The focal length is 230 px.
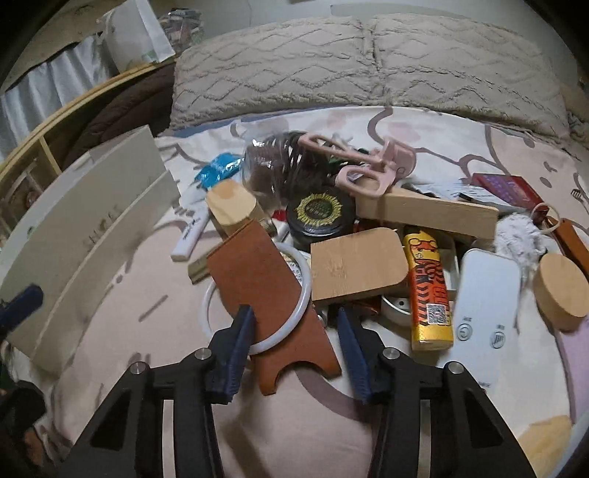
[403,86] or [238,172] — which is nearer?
[238,172]

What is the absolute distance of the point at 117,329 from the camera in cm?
14.9

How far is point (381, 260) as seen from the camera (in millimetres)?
115

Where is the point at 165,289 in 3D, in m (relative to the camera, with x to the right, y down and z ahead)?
(-0.114, 0.032, 0.173)

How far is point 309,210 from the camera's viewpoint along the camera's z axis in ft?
0.504

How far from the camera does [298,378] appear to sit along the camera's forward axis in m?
0.109

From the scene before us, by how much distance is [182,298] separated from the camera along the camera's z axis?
0.533 feet

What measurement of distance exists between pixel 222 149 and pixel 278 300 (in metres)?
0.339

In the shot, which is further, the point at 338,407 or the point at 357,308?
the point at 357,308

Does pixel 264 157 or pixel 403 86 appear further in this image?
pixel 403 86

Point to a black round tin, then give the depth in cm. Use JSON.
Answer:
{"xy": [318, 215], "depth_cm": 15.0}

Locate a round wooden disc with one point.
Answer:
(561,290)

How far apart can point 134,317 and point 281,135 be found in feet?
0.679

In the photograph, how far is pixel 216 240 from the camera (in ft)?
0.667

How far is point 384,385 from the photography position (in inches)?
2.57

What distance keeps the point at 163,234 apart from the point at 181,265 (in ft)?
0.236

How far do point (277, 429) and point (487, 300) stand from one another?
125 mm

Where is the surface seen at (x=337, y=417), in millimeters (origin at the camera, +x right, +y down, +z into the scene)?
(20, 82, 90)

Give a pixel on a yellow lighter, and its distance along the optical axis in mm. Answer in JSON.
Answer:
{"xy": [429, 290], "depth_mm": 96}

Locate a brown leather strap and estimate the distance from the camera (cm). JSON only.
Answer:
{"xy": [265, 290], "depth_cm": 12.6}

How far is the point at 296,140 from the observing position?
16.4 cm

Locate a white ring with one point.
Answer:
(294, 316)
